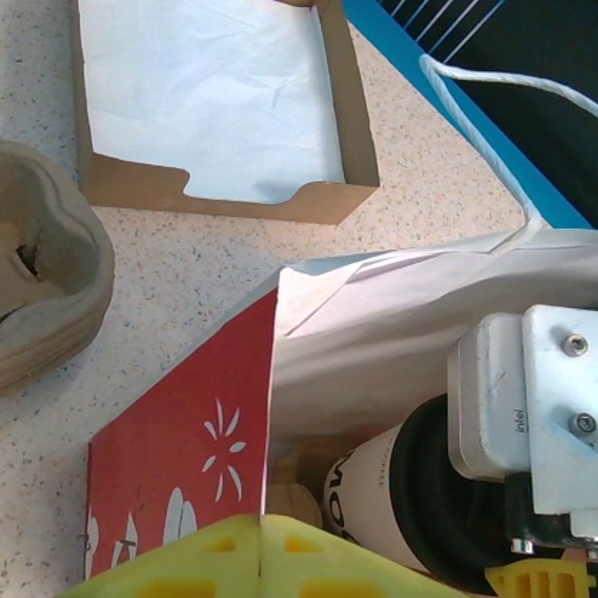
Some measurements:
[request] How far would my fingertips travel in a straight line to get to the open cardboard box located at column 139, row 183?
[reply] approx 30.0 cm
